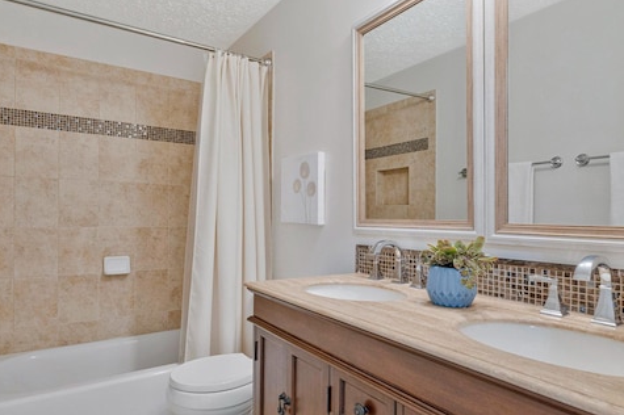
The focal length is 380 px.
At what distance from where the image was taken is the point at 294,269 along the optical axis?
2.19 metres

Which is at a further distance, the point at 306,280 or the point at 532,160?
the point at 306,280

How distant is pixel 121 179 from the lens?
2607 mm

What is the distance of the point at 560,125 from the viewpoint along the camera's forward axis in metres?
1.12

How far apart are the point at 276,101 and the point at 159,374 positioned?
1745 mm

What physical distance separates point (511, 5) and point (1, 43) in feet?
9.03

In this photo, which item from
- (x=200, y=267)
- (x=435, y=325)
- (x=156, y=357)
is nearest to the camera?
(x=435, y=325)

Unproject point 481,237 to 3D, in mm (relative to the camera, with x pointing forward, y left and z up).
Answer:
(1187, -513, -91)

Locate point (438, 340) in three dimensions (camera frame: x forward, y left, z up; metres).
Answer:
(0.80, -0.26, -0.28)

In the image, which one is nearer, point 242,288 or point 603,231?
point 603,231

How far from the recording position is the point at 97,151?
2526mm

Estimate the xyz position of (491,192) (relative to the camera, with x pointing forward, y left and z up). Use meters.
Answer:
(1.25, -0.57, 0.05)

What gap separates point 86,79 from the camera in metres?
2.50

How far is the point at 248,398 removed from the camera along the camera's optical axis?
1.72m

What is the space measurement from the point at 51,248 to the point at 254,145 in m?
1.49

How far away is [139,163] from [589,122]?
8.44ft

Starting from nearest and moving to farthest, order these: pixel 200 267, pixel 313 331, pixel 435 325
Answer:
pixel 435 325, pixel 313 331, pixel 200 267

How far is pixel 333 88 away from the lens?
6.30 feet

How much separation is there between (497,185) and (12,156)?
2665 mm

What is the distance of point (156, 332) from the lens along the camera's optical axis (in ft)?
8.78

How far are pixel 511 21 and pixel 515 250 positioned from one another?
2.32 ft

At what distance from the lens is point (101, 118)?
2.54 meters

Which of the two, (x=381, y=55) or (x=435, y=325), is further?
(x=381, y=55)
